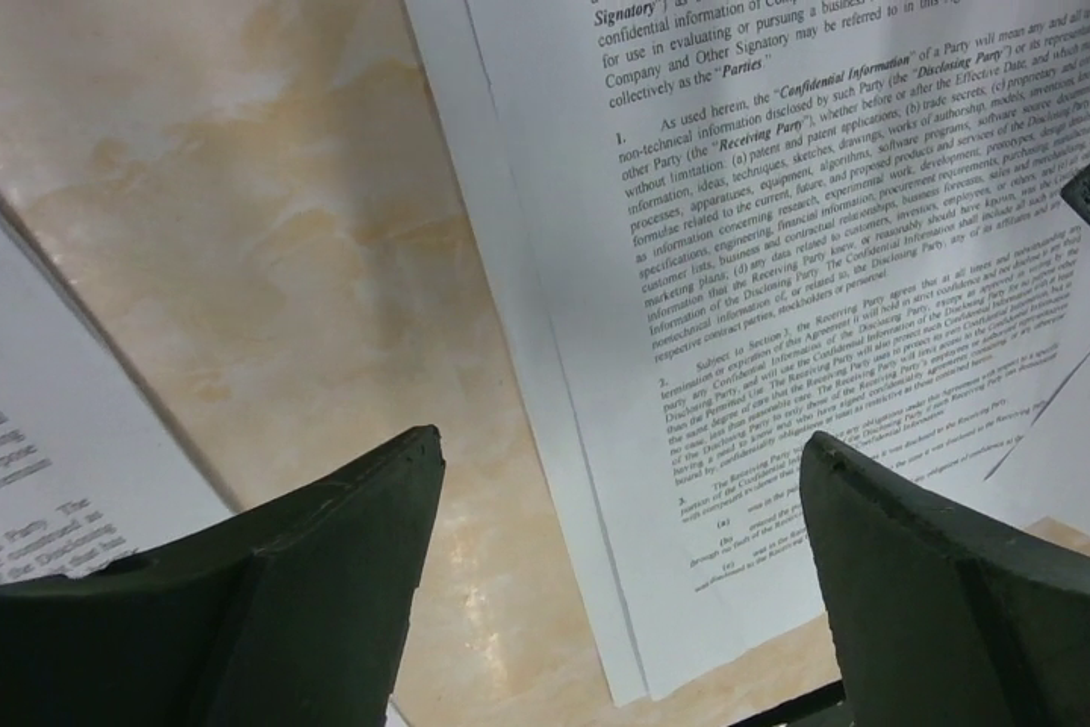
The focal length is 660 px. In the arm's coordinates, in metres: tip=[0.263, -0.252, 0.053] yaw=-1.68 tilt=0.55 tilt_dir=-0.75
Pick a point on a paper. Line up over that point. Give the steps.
Paper: at (84, 488)
Going straight down, the gripper lands at: (568, 380)
Offset right in the picture ≈ -0.117 m
Offset up in the picture ≈ -0.010 m
Picture right, in the arm's axes = (cos(yaw), sin(yaw)) = (cos(-1.68), sin(-1.68)) = (-0.109, -0.994)
Picture up, in the arm's axes = (-sin(yaw), cos(yaw)) = (0.994, -0.109)
Move = offset right × picture right + offset up × picture up = -0.117 × (-0.109, -0.994) + (-0.010) × (0.994, -0.109) = (0.003, 0.117) m
New position = tip + move = (0.263, -0.252) + (0.003, 0.117) = (0.266, -0.135) m
Distance to move = √(0.003² + 0.117²) = 0.117 m
Lined up before the move (within 0.02 m)? 0.117 ≥ 0.02, so no
